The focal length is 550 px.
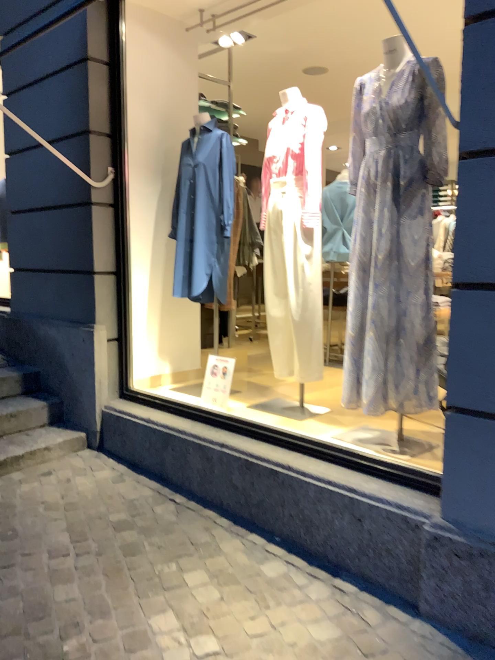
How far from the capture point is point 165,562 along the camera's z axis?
2180 mm

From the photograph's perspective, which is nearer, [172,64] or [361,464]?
[361,464]

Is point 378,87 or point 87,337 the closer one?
point 378,87

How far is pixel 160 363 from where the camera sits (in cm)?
376

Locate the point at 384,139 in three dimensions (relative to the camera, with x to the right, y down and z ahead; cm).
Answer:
(59, -78, 235)

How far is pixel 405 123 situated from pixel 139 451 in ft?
7.07

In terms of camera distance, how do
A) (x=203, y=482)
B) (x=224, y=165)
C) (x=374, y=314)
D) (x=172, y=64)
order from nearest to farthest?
(x=374, y=314) → (x=203, y=482) → (x=224, y=165) → (x=172, y=64)

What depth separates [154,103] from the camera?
3.48 meters

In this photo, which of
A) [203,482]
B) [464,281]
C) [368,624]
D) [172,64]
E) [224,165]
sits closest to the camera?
[464,281]

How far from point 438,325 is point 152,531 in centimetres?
150

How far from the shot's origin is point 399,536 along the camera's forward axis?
1.97m

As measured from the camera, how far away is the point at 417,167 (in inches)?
90.8

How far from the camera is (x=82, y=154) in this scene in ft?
11.3

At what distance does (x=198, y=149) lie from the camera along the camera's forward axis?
10.9ft

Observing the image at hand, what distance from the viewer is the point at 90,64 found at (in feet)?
10.4

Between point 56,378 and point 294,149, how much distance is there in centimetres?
212

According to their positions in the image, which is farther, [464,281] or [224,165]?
[224,165]

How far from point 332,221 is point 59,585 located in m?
3.31

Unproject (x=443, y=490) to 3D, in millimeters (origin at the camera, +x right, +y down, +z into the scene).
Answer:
(667, 566, 1861)

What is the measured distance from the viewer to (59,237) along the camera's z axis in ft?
11.7

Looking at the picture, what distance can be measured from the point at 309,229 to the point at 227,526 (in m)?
1.50

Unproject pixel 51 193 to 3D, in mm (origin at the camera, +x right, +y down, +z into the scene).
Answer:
(-1273, -845, 3592)

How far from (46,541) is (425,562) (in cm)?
152
